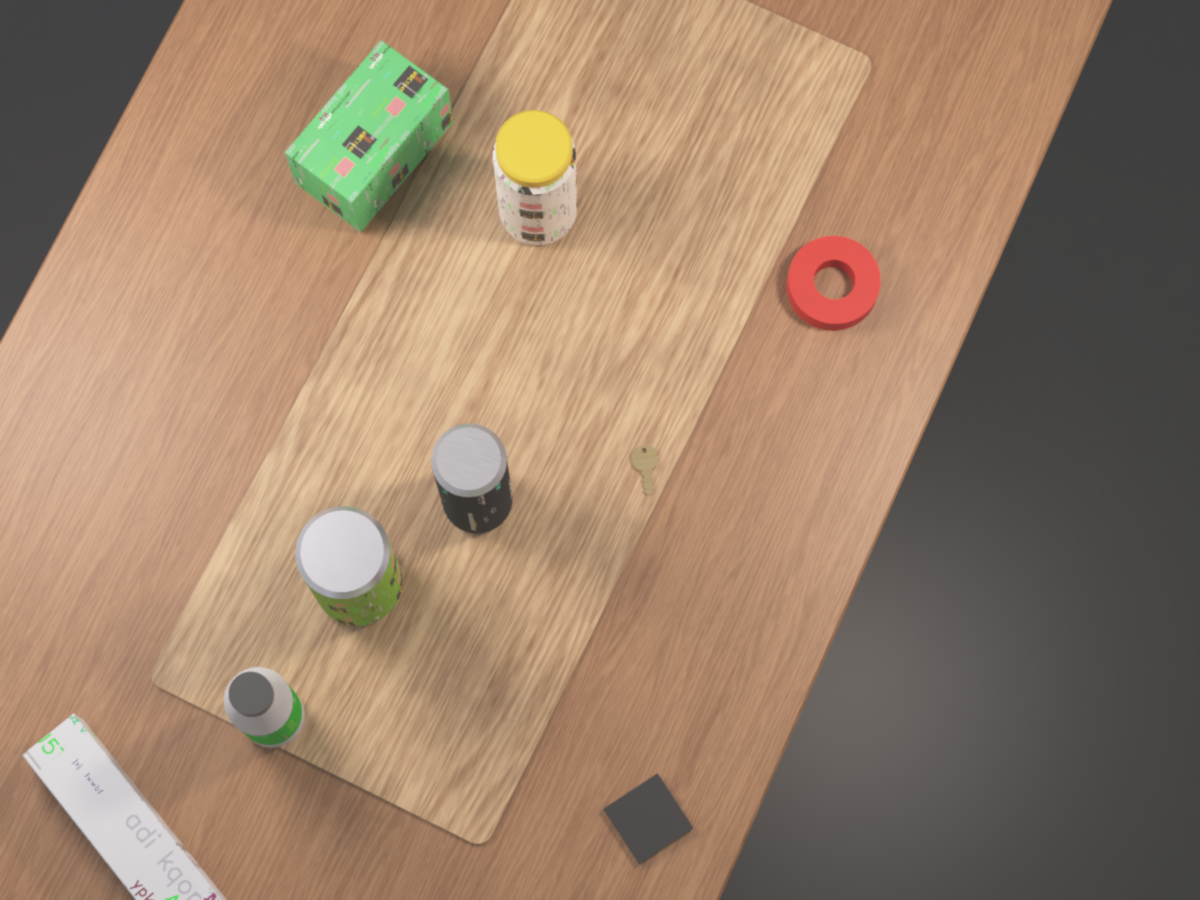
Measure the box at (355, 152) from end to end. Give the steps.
Real size ≈ 12.8 cm
Edges: (316, 199), (423, 72)
Size in pixels = √((423 - 316)² + (199 - 72)²) = 166 px
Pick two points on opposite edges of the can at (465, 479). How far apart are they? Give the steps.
Real size ≈ 5.1 cm
Edges: (436, 484), (508, 473)
Size in pixels = √((508 - 436)² + (484 - 473)²) = 73 px
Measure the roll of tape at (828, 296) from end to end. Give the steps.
Real size ≈ 7.5 cm
Edges: (818, 328), (848, 238)
Size in pixels = √((848 - 818)² + (328 - 238)²) = 95 px
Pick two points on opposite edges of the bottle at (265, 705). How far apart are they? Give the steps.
Real size ≈ 4.5 cm
Edges: (241, 730), (287, 684)
Size in pixels = √((287 - 241)² + (730 - 684)²) = 65 px
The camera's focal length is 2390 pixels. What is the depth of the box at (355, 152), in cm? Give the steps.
Depth = focal length × real size / size in pixels = 2390 × 12.8 / 166 = 184.3 cm
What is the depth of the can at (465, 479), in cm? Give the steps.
Depth = focal length × real size / size in pixels = 2390 × 5.1 / 73 = 167.0 cm
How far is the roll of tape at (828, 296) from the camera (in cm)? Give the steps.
Depth = focal length × real size / size in pixels = 2390 × 7.5 / 95 = 188.7 cm
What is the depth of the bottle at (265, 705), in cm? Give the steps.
Depth = focal length × real size / size in pixels = 2390 × 4.5 / 65 = 165.5 cm
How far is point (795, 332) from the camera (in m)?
1.835
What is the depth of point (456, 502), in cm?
169.4
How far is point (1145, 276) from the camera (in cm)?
258.4
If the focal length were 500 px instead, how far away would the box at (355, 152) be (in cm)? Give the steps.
Depth = focal length × real size / size in pixels = 500 × 12.8 / 166 = 38.6 cm
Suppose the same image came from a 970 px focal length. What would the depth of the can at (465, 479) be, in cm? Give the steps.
Depth = focal length × real size / size in pixels = 970 × 5.1 / 73 = 67.8 cm
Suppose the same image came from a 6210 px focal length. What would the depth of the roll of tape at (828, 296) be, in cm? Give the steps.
Depth = focal length × real size / size in pixels = 6210 × 7.5 / 95 = 490.3 cm
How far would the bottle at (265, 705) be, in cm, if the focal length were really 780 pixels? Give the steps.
Depth = focal length × real size / size in pixels = 780 × 4.5 / 65 = 54.0 cm
